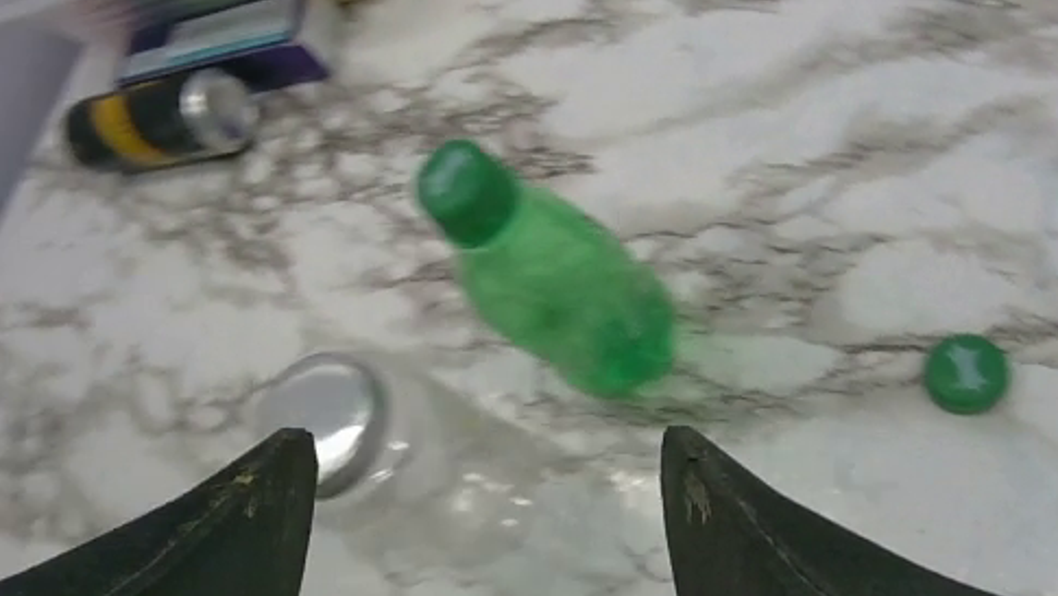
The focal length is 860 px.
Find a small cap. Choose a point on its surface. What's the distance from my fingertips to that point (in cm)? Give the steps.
Where the fingertips would meet: at (485, 445), depth: about 14.9 cm
Small cap: at (965, 374), depth: about 32.0 cm
Ahead = object depth - fingertip depth = 32.0 - 14.9 = 17.1 cm
Right of the fingertips: about 17.3 cm
Down from the fingertips: about -0.4 cm
Total distance = sqrt(ahead^2 + right^2 + down^2) = sqrt(17.1^2 + 17.3^2 + (-0.4)^2) = 24.3 cm
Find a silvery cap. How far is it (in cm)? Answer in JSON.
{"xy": [330, 418], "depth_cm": 30.9}
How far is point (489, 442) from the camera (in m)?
0.426
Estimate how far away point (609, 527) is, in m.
0.381
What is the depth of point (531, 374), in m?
0.428
